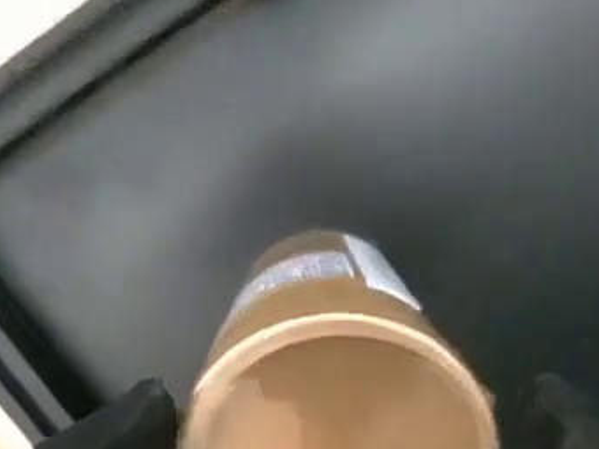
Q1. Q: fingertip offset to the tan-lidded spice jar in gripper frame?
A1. It needs 0.002 m left, 0.008 m down and 0.000 m forward.

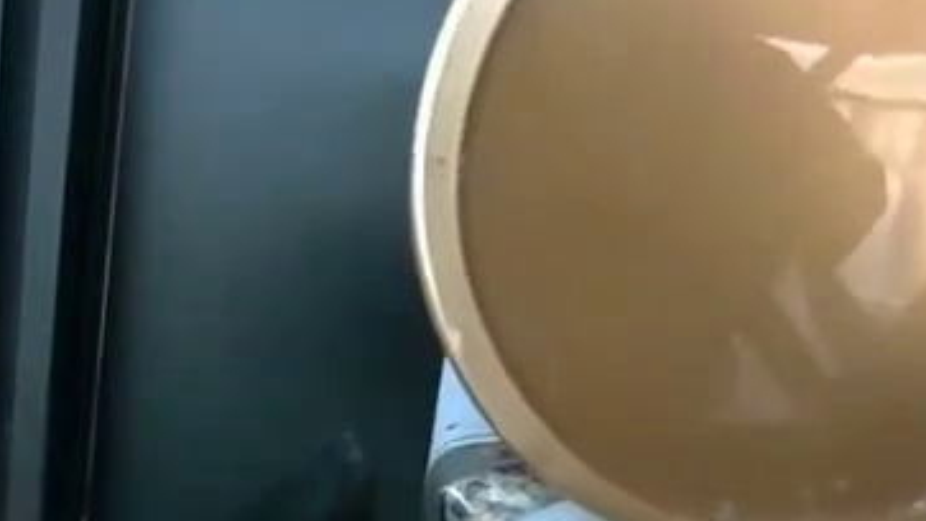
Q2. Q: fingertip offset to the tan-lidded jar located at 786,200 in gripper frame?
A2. It needs 0.011 m right, 0.043 m up and 0.032 m back.

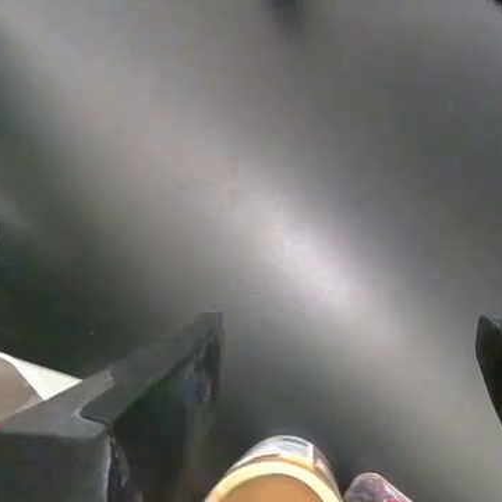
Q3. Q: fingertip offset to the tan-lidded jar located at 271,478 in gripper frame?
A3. It needs 0.028 m left, 0.083 m down and 0.033 m forward.

